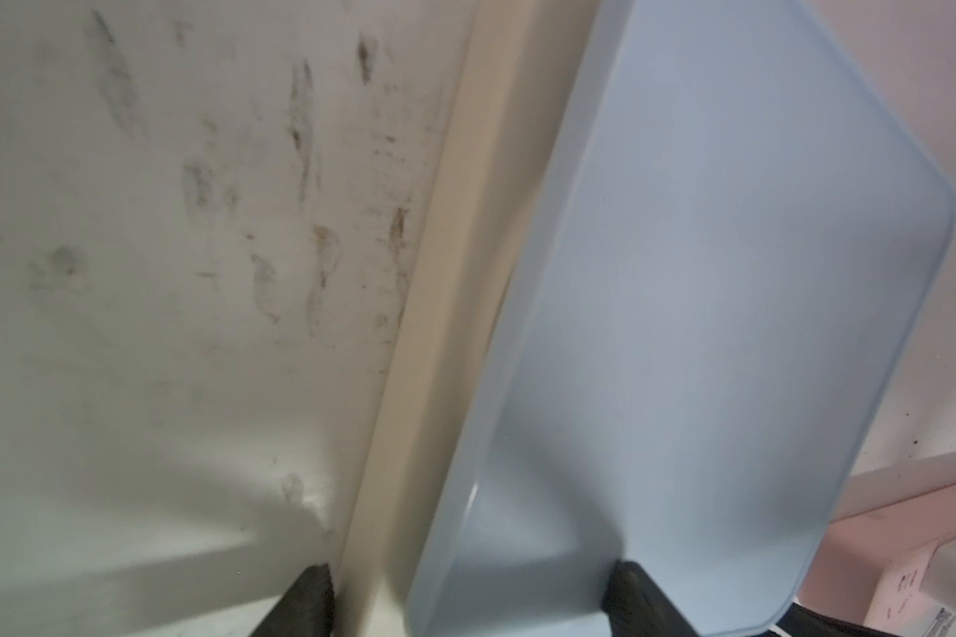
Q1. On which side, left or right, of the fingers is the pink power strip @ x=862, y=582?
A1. Right, I think.

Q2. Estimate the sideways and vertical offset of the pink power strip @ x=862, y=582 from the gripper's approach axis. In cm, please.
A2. The gripper should go 16.6 cm to the right and 8.7 cm down.

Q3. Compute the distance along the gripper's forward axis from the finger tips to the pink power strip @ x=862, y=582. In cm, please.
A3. 6.4 cm from the fingertips.

